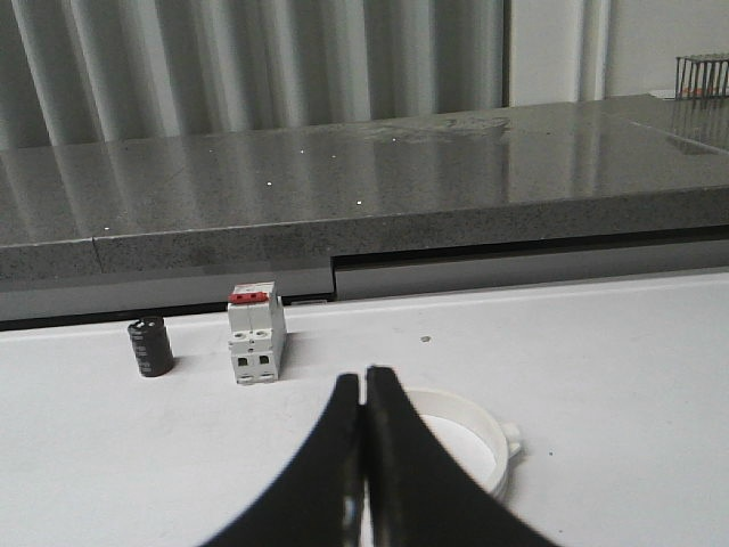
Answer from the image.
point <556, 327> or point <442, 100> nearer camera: point <556, 327>
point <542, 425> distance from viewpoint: 40.0 centimetres
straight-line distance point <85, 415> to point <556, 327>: 41.2 centimetres
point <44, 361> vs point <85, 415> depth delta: 8.4 centimetres
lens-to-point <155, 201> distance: 66.6 centimetres
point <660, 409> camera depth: 40.5 centimetres
